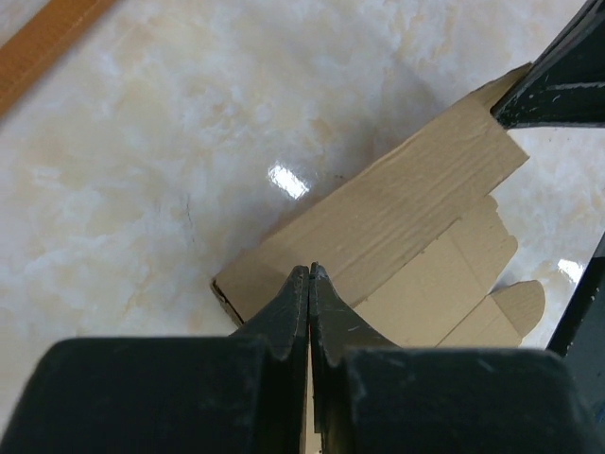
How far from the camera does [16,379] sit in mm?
209

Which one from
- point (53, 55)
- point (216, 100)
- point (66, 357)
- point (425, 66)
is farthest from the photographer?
point (425, 66)

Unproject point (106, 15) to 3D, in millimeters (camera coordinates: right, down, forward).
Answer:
(-130, -137, 236)

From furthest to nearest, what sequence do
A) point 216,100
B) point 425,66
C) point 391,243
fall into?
point 425,66 > point 216,100 > point 391,243

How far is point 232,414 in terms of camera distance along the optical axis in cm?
3.1

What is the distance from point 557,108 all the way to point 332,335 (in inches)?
8.23

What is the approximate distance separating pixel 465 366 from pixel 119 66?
0.271 meters

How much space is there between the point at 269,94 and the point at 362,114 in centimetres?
7.4

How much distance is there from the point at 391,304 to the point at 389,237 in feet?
0.398

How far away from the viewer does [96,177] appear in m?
0.228

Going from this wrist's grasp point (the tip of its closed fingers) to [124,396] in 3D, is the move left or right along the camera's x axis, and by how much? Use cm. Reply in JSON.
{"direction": "left", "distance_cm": 1.7}

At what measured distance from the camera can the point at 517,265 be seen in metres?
0.324

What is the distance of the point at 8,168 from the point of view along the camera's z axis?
0.214 m

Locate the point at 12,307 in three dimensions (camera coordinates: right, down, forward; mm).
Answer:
(-170, 46, 210)

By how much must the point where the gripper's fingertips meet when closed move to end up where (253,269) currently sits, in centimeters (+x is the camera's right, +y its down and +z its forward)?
(-2.4, -0.1, 1.3)

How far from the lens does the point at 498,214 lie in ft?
1.052

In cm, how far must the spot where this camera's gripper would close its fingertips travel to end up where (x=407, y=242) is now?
5.7

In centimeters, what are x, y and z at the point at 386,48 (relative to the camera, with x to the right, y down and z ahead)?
(6.4, -14.5, 29.8)

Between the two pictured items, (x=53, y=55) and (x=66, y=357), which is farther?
(x=53, y=55)

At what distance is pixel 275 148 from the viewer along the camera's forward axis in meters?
0.264

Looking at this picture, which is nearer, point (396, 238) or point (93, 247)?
point (396, 238)

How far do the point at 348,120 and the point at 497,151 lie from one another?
11.8cm

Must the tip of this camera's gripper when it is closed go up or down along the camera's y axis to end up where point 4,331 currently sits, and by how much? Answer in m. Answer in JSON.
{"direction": "down", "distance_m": 0.040}

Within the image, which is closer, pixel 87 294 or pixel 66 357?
pixel 66 357

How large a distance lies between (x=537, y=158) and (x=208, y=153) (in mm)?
295

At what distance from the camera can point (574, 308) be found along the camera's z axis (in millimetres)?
342

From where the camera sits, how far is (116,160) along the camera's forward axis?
9.14 inches
